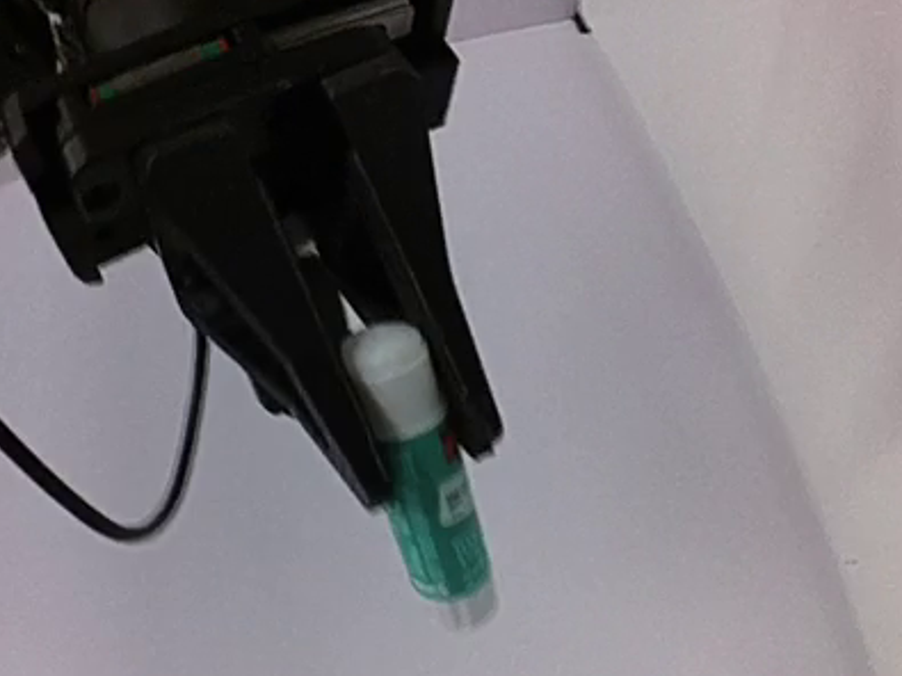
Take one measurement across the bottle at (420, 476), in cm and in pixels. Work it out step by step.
Real span ≈ 1.4 cm
Endpoints: (394, 484), (462, 465)
Apparent span = √((462 − 394)² + (484 − 465)²) = 71 px
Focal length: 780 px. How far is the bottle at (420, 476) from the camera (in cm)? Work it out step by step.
Depth = focal length × real span / apparent span = 780 × 1.4 / 71 = 15.4 cm
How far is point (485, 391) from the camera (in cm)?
15.3
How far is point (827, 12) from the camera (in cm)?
34.5
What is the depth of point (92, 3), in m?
0.160
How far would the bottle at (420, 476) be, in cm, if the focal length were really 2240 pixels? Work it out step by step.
Depth = focal length × real span / apparent span = 2240 × 1.4 / 71 = 44.2 cm
